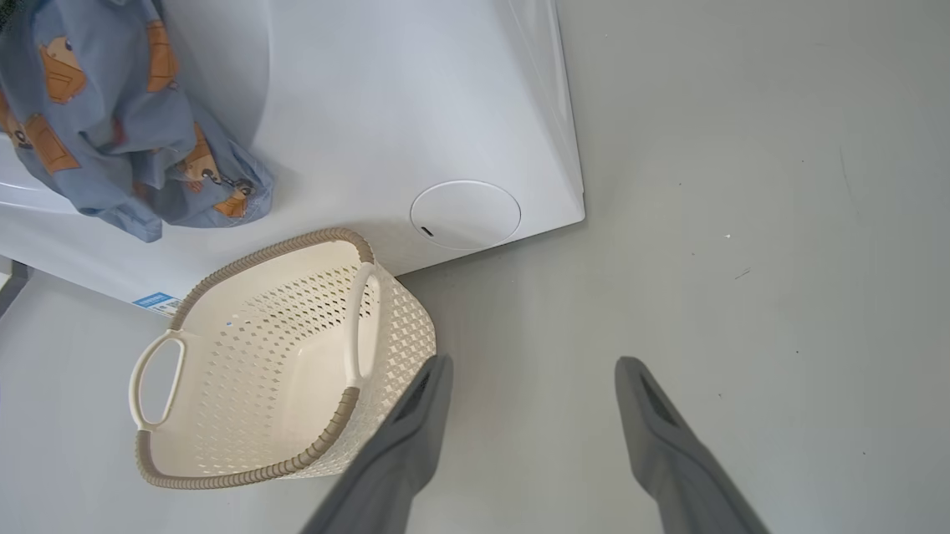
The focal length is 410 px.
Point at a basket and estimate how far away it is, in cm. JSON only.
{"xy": [299, 328], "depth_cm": 51.8}
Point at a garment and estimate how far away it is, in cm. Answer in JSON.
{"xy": [117, 140], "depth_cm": 24.5}
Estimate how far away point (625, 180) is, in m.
0.435
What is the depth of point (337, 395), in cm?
48.9
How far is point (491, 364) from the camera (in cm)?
41.4
